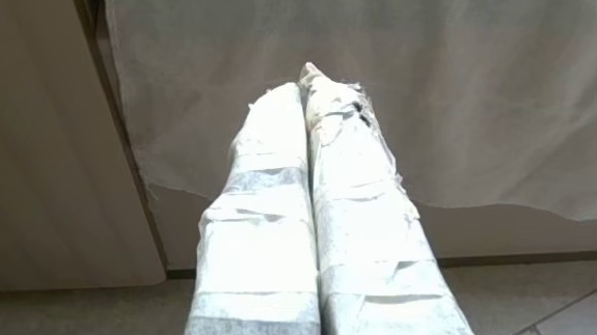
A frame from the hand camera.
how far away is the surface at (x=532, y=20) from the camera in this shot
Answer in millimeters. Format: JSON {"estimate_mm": 378}
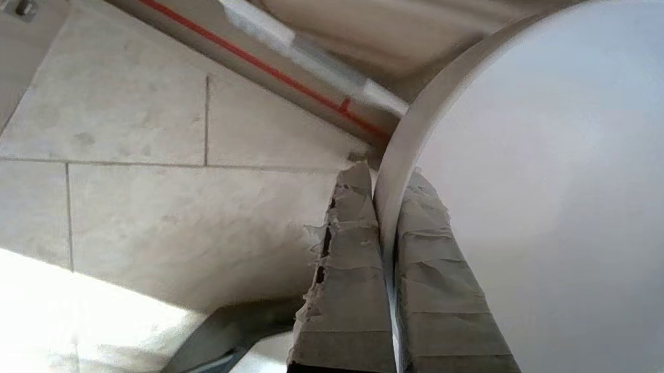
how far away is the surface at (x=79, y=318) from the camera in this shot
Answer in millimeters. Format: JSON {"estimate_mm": 653}
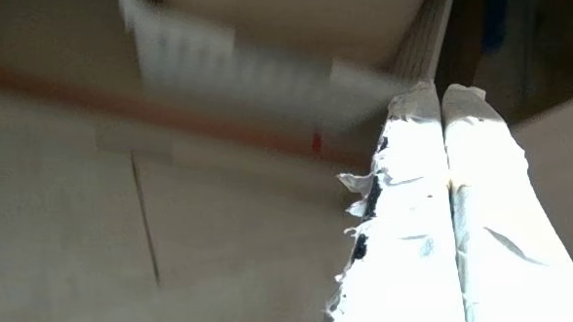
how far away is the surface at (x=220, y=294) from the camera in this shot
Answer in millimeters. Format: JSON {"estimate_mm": 730}
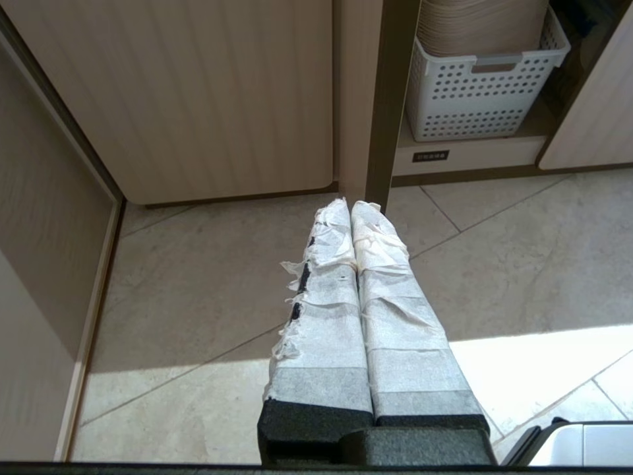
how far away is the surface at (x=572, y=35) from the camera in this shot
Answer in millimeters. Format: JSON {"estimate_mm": 828}
